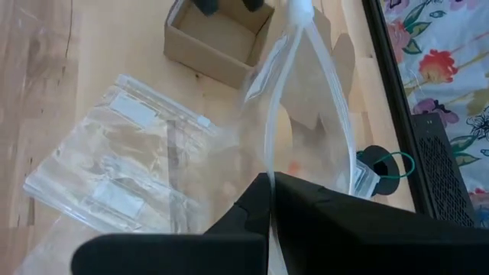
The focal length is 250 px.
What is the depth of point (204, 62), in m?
0.288
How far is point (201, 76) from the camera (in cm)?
31.0
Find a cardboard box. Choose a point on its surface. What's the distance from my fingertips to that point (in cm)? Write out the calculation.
Where the fingertips would meet: pixel (270, 181), depth ≈ 10.9 cm
Cardboard box: pixel (231, 46), depth ≈ 33.3 cm
Forward = object depth - fingertip depth = 33.3 - 10.9 = 22.4 cm
Right of the fingertips ≈ -3.0 cm
Down from the fingertips ≈ -14.3 cm
Distance = √(forward² + right² + down²) = √(22.4² + (-3.0)² + (-14.3)²) = 26.7 cm
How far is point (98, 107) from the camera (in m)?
0.259
